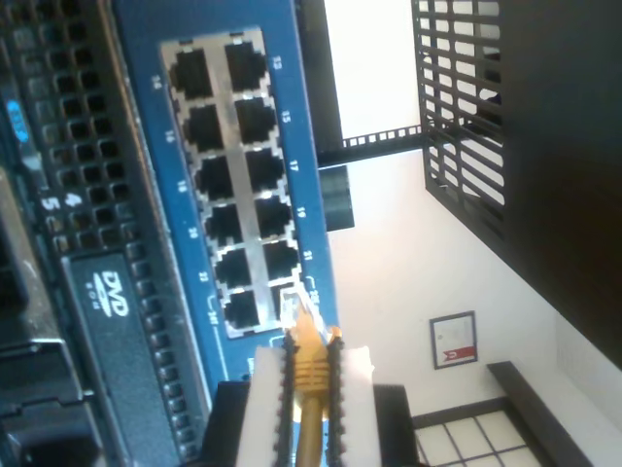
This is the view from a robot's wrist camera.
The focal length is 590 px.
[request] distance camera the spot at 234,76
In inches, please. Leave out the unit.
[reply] 6.0
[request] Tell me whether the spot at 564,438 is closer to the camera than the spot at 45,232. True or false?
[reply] false
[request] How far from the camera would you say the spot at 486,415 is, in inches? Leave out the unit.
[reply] 166.6
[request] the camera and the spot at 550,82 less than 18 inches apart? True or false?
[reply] true
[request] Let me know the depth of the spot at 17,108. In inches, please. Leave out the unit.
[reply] 5.3
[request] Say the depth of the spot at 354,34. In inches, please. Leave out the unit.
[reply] 111.5
